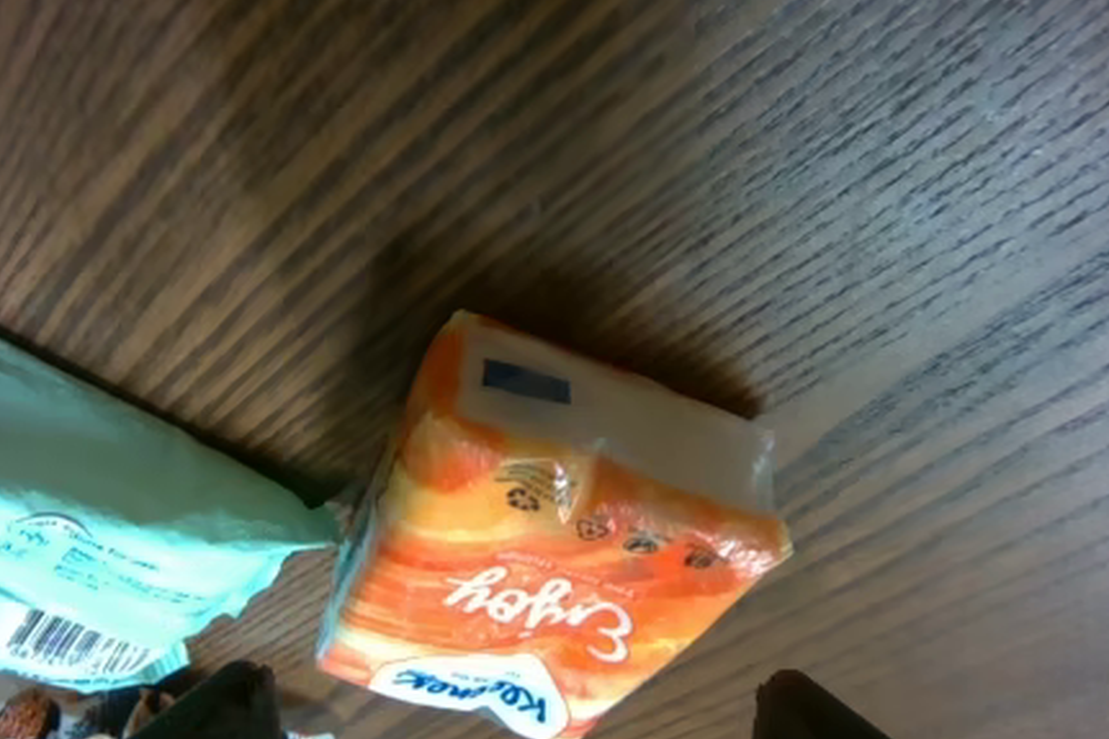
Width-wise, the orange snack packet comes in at 53 millimetres.
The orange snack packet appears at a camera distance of 112 millimetres.
